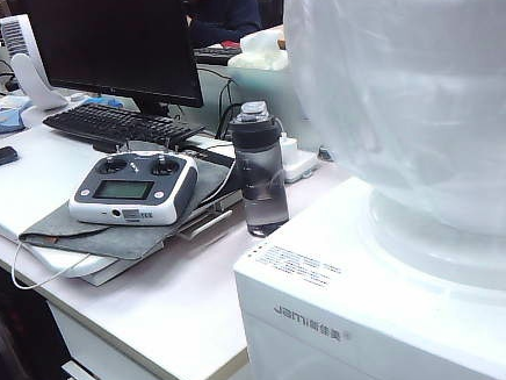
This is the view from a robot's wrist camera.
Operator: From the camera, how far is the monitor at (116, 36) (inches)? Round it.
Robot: 42 in
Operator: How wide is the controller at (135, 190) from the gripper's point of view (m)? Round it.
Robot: 0.17 m
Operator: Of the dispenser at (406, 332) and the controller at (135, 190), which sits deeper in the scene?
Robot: the controller
